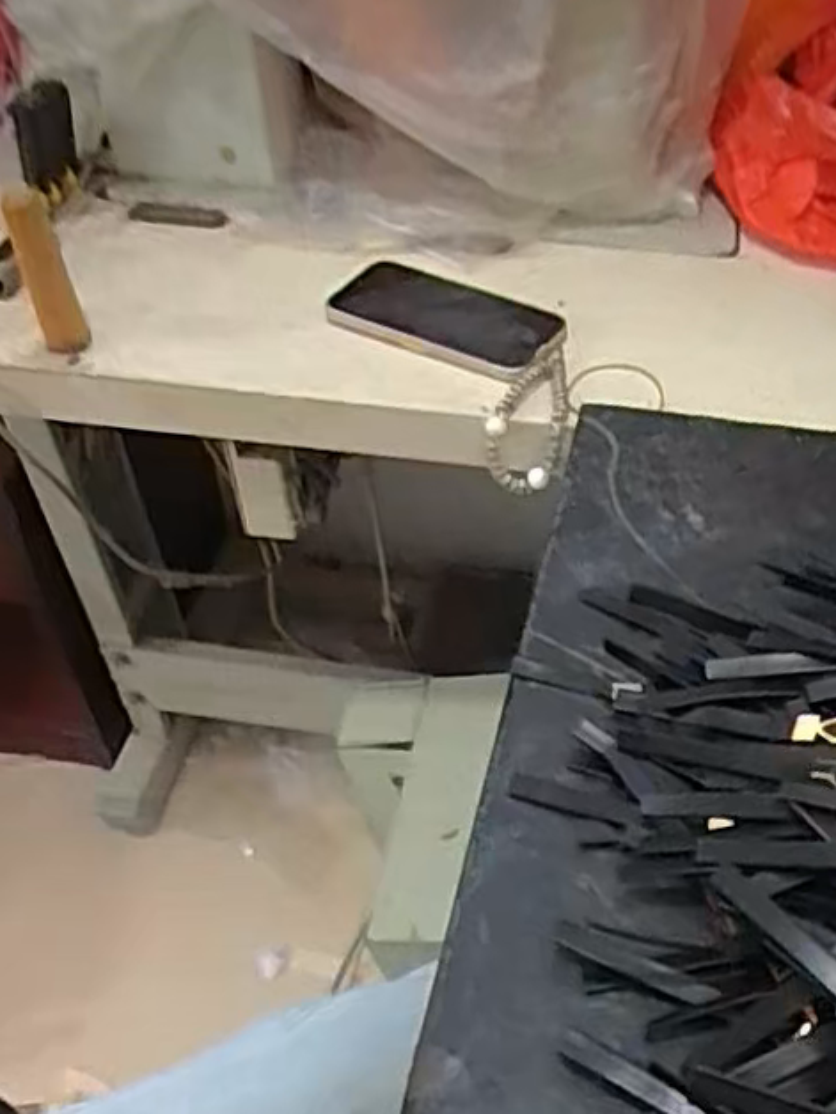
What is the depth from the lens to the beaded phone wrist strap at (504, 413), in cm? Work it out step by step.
Edge pixels: (559, 338), (508, 490)
True size across the line of sight: about 10.3 cm
Size in the image = sqrt((559 - 508)^2 + (490 - 338)^2) = 160 px
Focal length: about 1070 px
Depth = focal length * true size / size in the image = 1070 * 10.3 / 160 = 68.9 cm
